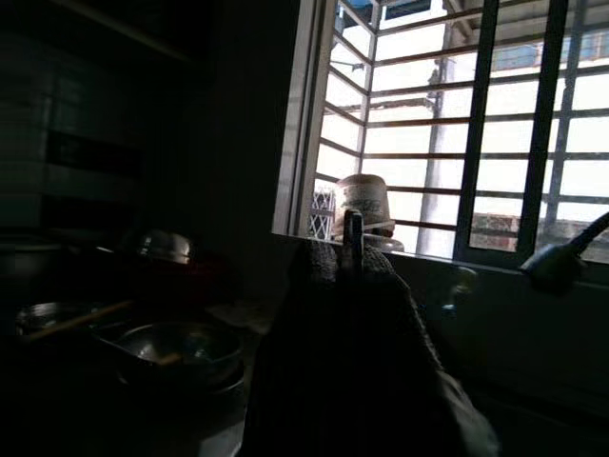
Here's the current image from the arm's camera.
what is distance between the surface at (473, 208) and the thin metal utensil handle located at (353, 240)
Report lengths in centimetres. 75.6 cm
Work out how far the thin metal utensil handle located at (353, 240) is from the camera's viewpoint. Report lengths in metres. 0.095 m
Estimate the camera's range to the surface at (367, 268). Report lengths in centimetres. 8.6 cm
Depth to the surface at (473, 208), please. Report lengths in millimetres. 776 mm
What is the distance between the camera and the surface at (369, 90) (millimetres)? 1013 mm
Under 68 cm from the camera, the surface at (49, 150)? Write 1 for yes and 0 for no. 0
